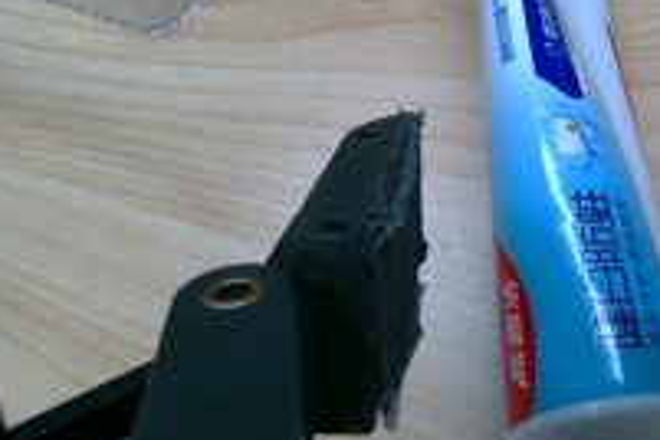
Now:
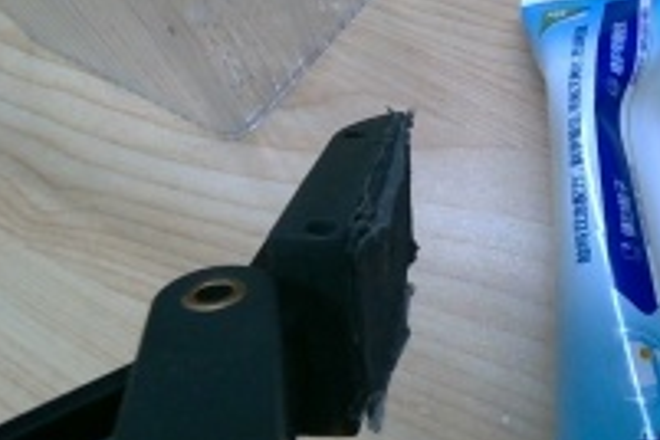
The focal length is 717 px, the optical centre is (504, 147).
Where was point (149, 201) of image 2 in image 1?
[71, 95]
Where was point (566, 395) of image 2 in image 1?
[497, 181]
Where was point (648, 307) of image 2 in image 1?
[572, 94]
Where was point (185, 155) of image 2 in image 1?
[108, 53]
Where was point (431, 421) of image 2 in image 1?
hidden
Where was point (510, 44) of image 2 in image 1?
out of view
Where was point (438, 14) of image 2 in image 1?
out of view
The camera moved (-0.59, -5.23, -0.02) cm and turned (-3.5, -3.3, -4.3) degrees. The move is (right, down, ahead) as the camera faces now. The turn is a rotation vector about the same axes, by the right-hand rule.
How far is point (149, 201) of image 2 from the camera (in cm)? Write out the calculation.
Match in image 1: (71, 95)
Lens distortion: small
Corrected for the turn = (71, 95) rotated by (3.5, 3.3, 4.3) degrees = (129, 23)
Parallax in y = 23 − 201 = -178 px
Pixels from centre = 23 − 147 = -124 px
Depth = (focal length × move down − pixels from centre × move ahead) / parallax = (717 × (-5.23) − (-124) × (-0.02)) / (-178) = (-3749.91 − 2.48) / (-178) = -3752.39 / (-178) = 21.1 cm
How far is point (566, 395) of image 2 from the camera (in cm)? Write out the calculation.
Match in image 1: (497, 181)
Lens distortion: small
Corrected for the turn = (497, 181) rotated by (3.5, 3.3, 4.3) degrees = (537, 138)
Parallax in y = 138 − 395 = -257 px
Pixels from centre = 138 − 147 = -9 px
Depth = (focal length × move down − pixels from centre × move ahead) / parallax = (717 × (-5.23) − (-9) × (-0.02)) / (-257) = (-3749.91 − 0.18) / (-257) = -3750.09 / (-257) = 14.6 cm
